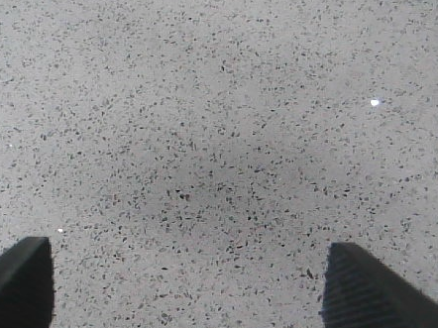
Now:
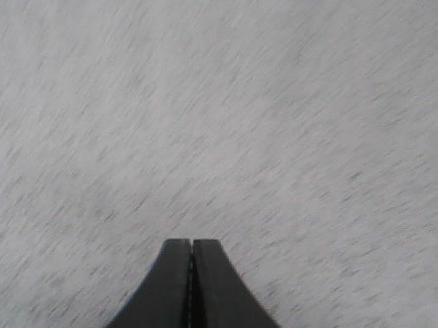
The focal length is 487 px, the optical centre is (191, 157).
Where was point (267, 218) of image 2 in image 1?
[399, 153]
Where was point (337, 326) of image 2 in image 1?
out of view
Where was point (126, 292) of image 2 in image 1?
[247, 221]
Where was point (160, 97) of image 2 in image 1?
[284, 5]
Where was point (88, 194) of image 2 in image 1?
[207, 115]
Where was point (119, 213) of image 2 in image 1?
[239, 138]
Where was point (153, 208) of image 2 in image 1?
[274, 135]
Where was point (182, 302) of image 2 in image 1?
on the gripper
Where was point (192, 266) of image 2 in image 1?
on the gripper
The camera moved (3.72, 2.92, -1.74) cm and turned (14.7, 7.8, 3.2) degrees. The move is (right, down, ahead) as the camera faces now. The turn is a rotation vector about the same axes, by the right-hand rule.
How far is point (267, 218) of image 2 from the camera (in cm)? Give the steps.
Match in image 1: (399, 153)
Lens distortion: small
With the camera's turn undone = (399, 153) rotated by (-14.7, -7.8, -3.2) degrees = (332, 268)
Shift in x = 332 − 267 = 65 px
Pixels from centre = 332 − 191 = 141 px
Depth = (focal length × move right − pixels from centre × move ahead) ÷ shift = (487 × 3.72 − 141 × (-1.74)) ÷ 65 = (1811.64 − (-245.34)) ÷ 65 = 2056.98 ÷ 65 = 31.6 cm
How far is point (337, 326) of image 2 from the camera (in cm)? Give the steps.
Match in image 1: out of view, so can't triangulate
Depth ≈ 28.2 cm
